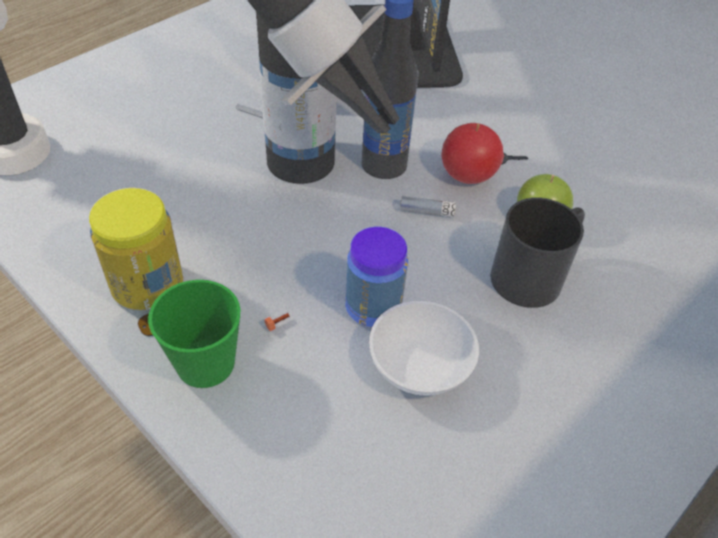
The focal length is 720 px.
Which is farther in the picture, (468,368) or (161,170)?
(161,170)

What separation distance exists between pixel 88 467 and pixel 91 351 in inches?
30.80

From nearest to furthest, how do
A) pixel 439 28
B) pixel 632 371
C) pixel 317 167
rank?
pixel 632 371 < pixel 439 28 < pixel 317 167

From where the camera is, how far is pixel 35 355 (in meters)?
1.563

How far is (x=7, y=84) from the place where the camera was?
0.835 meters

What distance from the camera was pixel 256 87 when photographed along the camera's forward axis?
3.371ft

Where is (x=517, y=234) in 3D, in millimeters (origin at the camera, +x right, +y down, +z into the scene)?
(177, -39, 809)

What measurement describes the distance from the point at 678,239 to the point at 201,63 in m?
0.697

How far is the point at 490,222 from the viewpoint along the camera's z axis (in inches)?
34.27

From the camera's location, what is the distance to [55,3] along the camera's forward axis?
2.488 meters

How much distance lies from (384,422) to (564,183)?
1.173 ft

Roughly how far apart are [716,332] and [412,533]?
1.329ft

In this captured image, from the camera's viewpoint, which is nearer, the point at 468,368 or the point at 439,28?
the point at 468,368

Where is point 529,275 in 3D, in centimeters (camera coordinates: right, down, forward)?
(17.6, 0.7, 75.0)

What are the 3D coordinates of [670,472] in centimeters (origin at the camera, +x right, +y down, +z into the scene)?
(28.9, 18.8, 66.9)

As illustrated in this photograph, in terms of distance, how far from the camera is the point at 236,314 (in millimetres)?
676

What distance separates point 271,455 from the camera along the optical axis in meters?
0.664

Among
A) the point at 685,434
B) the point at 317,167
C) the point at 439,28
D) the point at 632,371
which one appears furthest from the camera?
the point at 317,167

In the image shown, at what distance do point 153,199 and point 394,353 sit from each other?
0.287m

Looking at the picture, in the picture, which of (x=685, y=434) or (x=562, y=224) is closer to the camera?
(x=685, y=434)

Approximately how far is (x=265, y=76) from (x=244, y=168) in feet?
0.487

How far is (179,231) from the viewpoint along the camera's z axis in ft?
2.756

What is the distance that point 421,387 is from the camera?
0.709 metres
